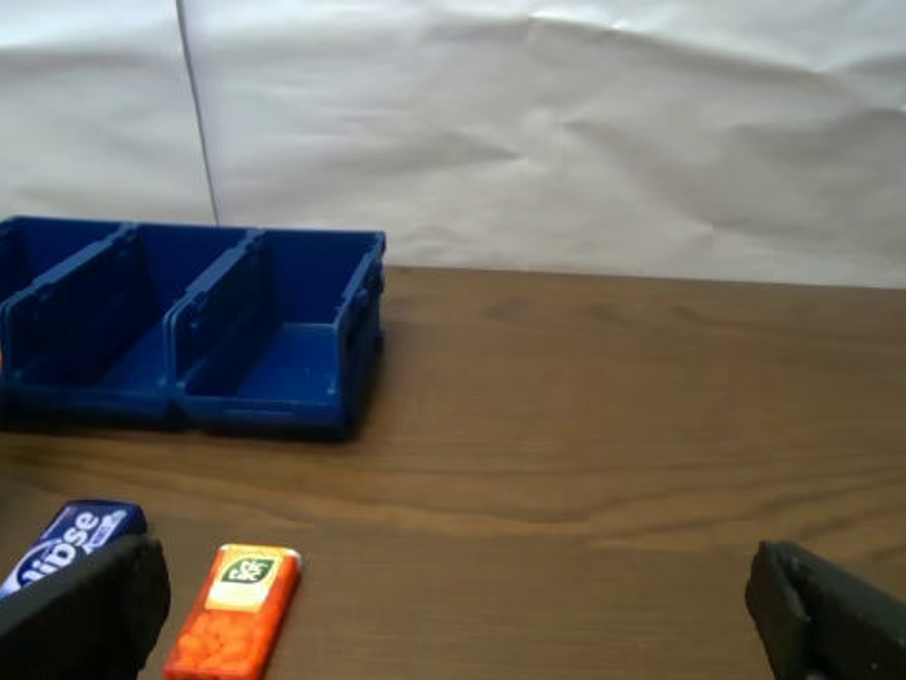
Input: On which side should I place a label so it stays clear of the blue pack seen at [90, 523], right or left?
Output: right
Input: Suppose the image is mirrored across its horizontal midline. Is the blue pack then right or left of centre?
Output: left
